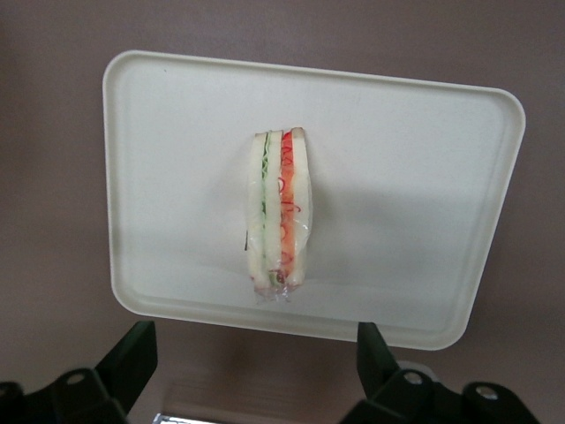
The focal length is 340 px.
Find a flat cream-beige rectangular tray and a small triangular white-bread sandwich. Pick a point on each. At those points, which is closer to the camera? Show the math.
Flat cream-beige rectangular tray: at (407, 193), depth ≈ 32.4 cm
Small triangular white-bread sandwich: at (278, 212), depth ≈ 27.9 cm
Comparison: 27.9 < 32.4
Answer: small triangular white-bread sandwich
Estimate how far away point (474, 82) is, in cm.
29.4
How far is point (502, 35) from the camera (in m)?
0.28
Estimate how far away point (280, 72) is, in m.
0.30
